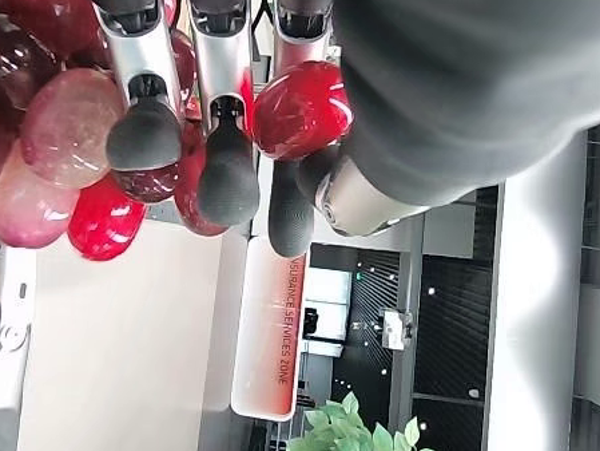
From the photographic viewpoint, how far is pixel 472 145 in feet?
0.221

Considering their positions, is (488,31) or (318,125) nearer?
(488,31)

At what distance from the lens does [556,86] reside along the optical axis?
57mm

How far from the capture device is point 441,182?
8.0 centimetres

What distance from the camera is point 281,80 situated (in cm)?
12.1

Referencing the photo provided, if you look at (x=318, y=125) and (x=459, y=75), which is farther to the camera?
(x=318, y=125)

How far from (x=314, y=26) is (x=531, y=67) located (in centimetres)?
7.7

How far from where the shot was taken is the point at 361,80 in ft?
0.232

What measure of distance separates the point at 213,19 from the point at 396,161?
0.197 feet

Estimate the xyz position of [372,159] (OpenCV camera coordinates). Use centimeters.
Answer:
(1.4, -1.3, 8.4)

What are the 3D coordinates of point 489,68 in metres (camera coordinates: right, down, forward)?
(0.024, -0.020, 0.055)

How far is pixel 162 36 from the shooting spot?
3.91 inches

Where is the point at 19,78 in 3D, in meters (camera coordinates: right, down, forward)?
(-0.081, -0.042, 0.119)

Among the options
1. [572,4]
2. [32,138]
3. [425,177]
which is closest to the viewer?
[572,4]

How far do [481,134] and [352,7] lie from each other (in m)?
0.027

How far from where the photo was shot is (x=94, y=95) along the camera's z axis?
4.35 inches

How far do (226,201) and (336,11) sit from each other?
0.052m

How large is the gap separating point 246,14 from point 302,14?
0.055 feet

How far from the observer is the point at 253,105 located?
0.122 metres

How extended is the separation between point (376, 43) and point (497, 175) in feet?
0.107

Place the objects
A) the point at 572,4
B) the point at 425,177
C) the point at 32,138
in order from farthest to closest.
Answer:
1. the point at 32,138
2. the point at 425,177
3. the point at 572,4

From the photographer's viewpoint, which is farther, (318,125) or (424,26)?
(318,125)

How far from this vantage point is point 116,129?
0.319 feet
